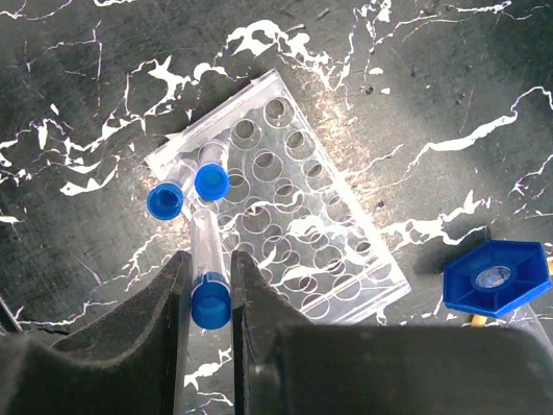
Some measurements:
For this image, determine the depth of pixel (472, 143). (Unit: m)
Answer:
0.260 meters
Tell me the distance between the camera and pixel (123, 51). (Unit: m)
Answer:
0.231 meters
What is the distance between pixel (489, 108) and pixel (63, 4), measured point to point? (Unit: m)
Answer:
0.233 meters
Is pixel (30, 303) out past 0.2 meters from the camera? (yes/no)
Answer:
yes
